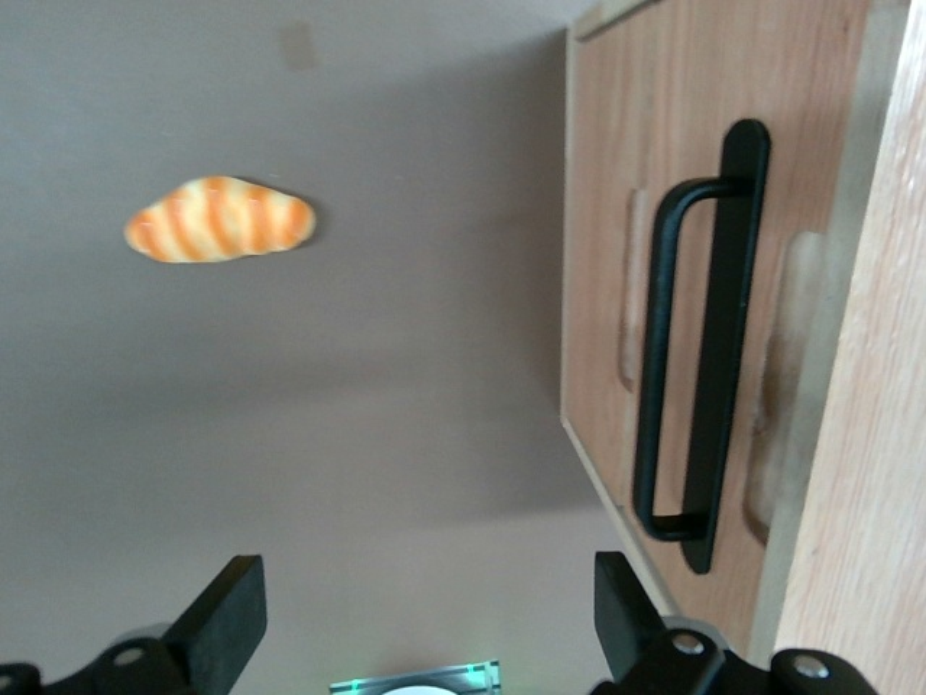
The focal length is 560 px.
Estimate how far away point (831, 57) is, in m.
0.17
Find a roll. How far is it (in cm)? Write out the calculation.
Pixel: (219, 222)
Endpoints: (125, 230), (312, 207)
Size in the image = sqrt((312 - 125)**2 + (230 - 207)**2) = 188 px
True size ~ 13.9 cm
Distance from the camera = focal length * true size / size in the image = 560 * 13.9 / 188 = 41.4 cm
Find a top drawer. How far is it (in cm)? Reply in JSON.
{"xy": [601, 290], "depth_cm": 39.6}
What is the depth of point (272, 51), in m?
0.41
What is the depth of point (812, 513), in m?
0.19
